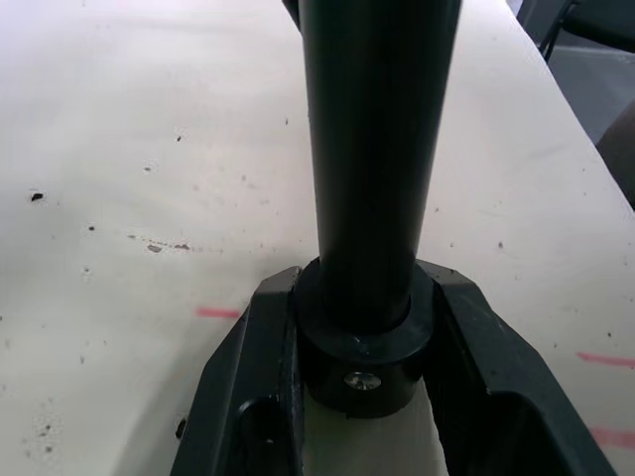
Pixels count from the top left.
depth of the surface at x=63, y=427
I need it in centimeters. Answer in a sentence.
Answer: The surface at x=63, y=427 appears at a camera distance of 8.7 centimeters.
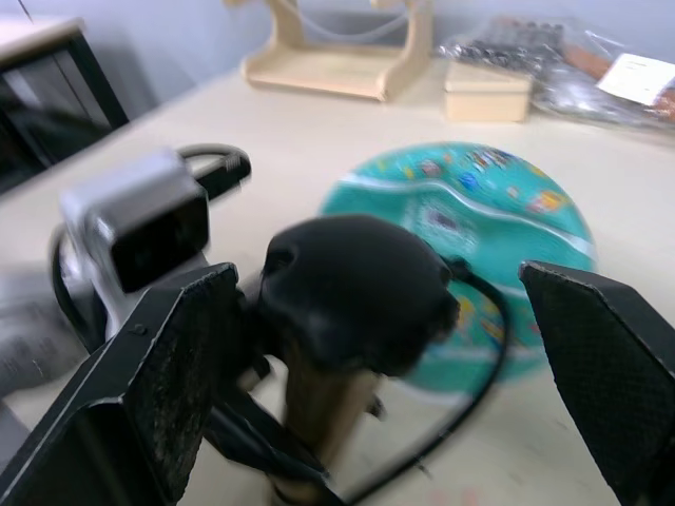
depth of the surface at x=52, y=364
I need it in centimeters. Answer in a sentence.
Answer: The surface at x=52, y=364 appears at a camera distance of 22.7 centimeters.
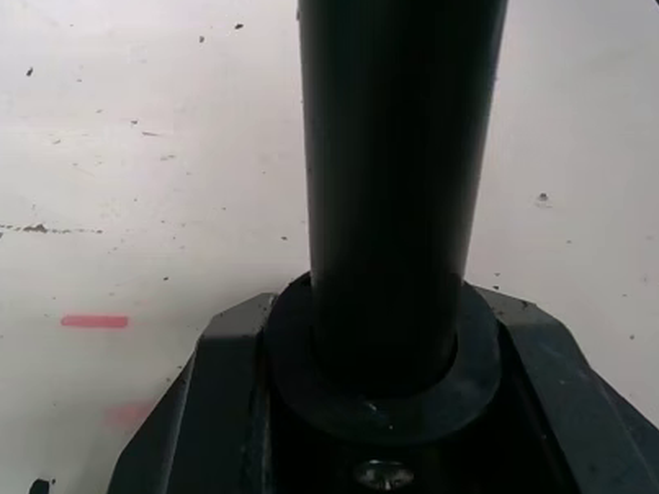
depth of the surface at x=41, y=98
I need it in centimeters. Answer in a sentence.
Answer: The surface at x=41, y=98 appears at a camera distance of 15.6 centimeters.
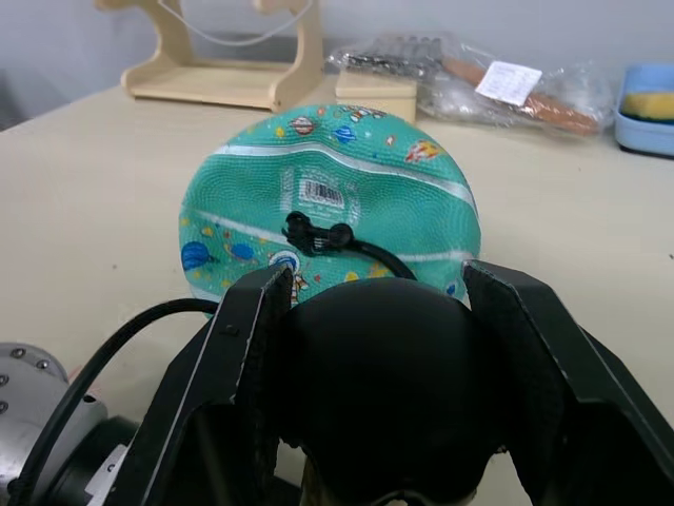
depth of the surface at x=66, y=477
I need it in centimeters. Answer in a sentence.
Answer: The surface at x=66, y=477 appears at a camera distance of 15.6 centimeters.
